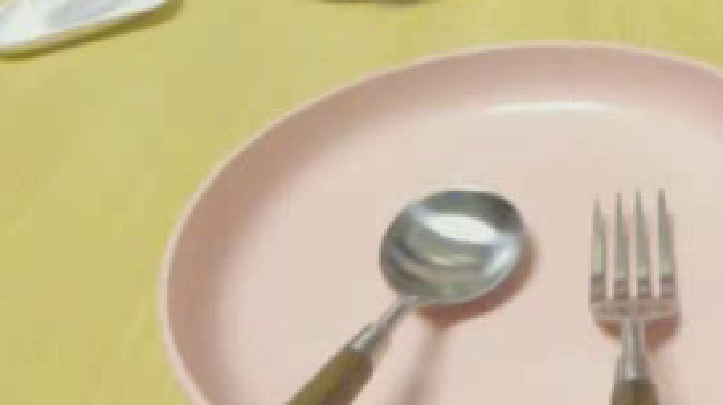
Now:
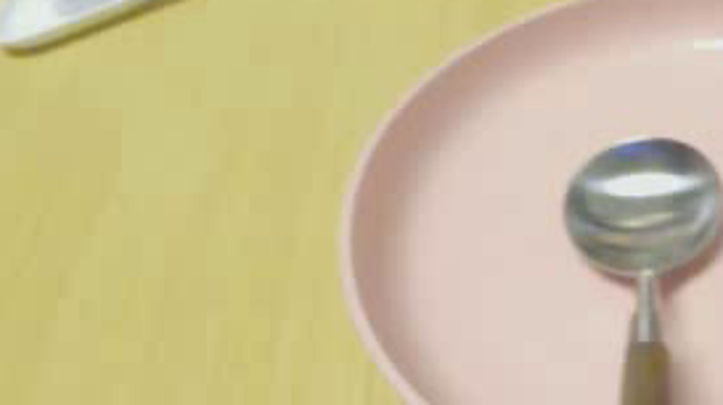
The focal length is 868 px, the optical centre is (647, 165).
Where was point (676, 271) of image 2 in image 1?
[453, 308]
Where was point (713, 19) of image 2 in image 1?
[566, 82]
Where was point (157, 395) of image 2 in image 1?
[26, 358]
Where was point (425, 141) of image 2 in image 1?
[280, 171]
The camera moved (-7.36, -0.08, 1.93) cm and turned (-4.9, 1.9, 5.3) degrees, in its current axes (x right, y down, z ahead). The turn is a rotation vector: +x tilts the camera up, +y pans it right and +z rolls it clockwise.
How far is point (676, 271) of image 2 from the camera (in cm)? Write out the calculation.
In image 1: (453, 308)
Lens distortion: too large to triangulate
Estimated depth ~ 24.4 cm
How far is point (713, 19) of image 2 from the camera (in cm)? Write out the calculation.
In image 1: (566, 82)
Lens distortion: too large to triangulate
Estimated depth ~ 32.0 cm
